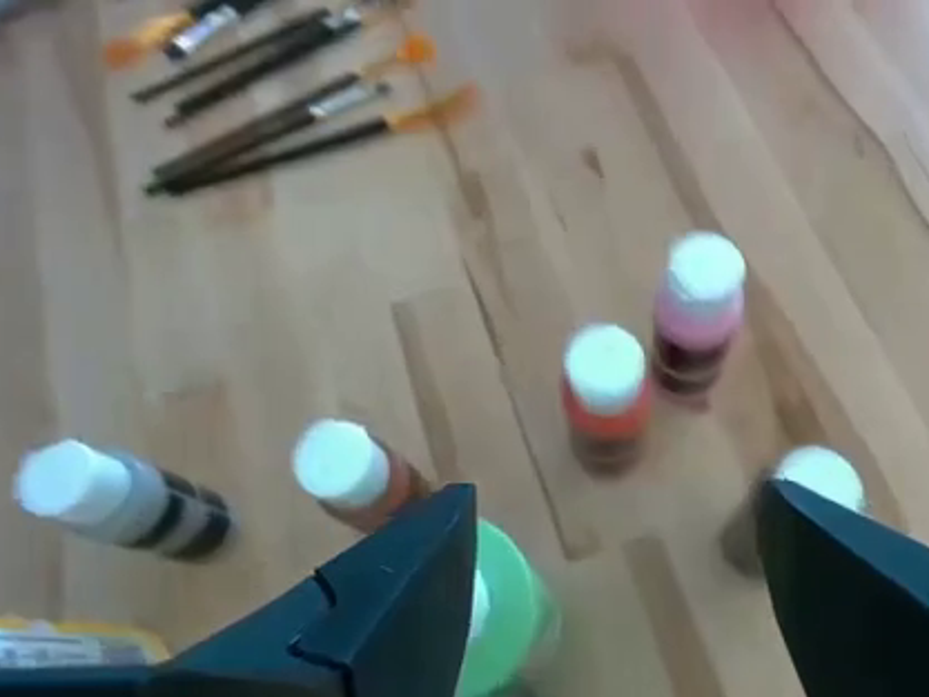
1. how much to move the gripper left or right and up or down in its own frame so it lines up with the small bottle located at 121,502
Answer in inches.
It's 6.8 inches to the left and 2.9 inches down.
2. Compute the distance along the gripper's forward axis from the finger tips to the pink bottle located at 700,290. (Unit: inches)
6.0 inches or so.
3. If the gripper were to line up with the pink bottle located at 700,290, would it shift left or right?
Right for the pink bottle located at 700,290.
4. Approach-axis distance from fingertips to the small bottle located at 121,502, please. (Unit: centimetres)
13.4 centimetres more.
